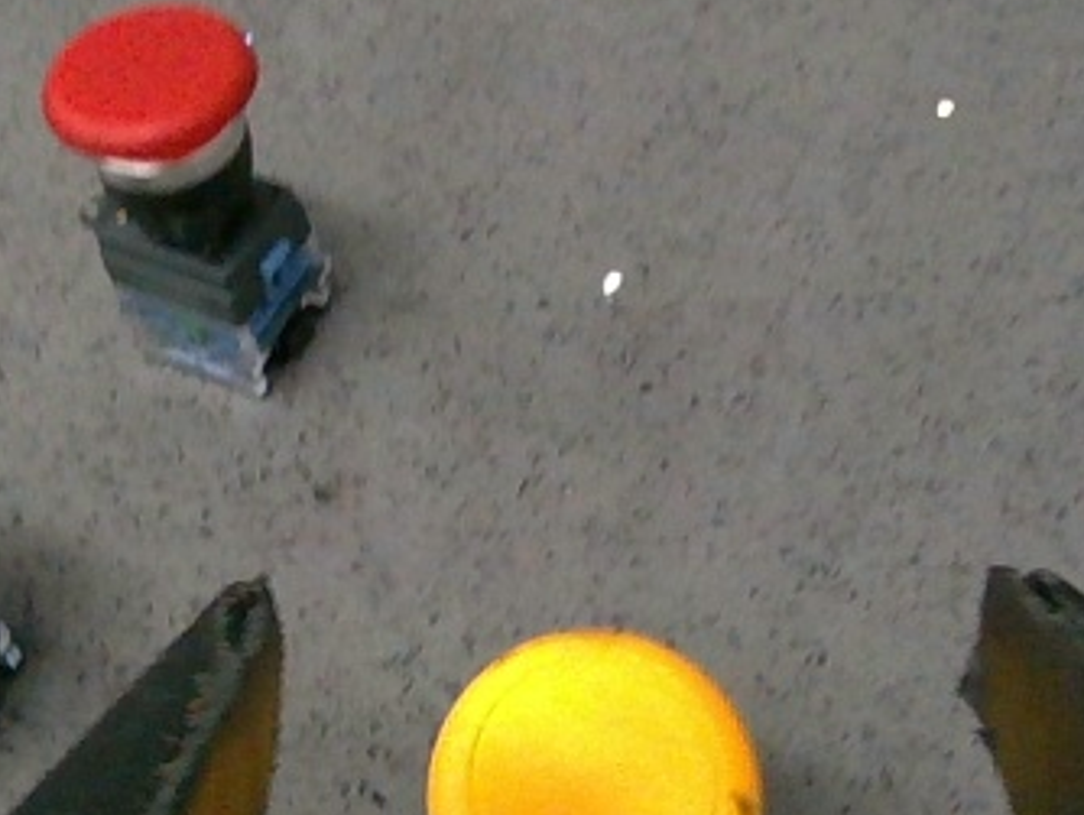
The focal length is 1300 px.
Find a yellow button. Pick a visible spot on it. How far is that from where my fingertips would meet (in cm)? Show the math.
Where the fingertips would meet: pixel (583, 617), depth ≈ 10.0 cm
Yellow button: pixel (595, 800), depth ≈ 14.6 cm
Ahead = object depth - fingertip depth = 14.6 - 10.0 = 4.6 cm
Right of the fingertips ≈ 0.5 cm
Down from the fingertips ≈ 3.1 cm
Straight-line distance = √(ahead² + right² + down²) = √(4.6² + 0.5² + 3.1²) = 5.6 cm
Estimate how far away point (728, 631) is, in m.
0.24
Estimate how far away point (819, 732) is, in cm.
22.7
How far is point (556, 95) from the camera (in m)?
0.33
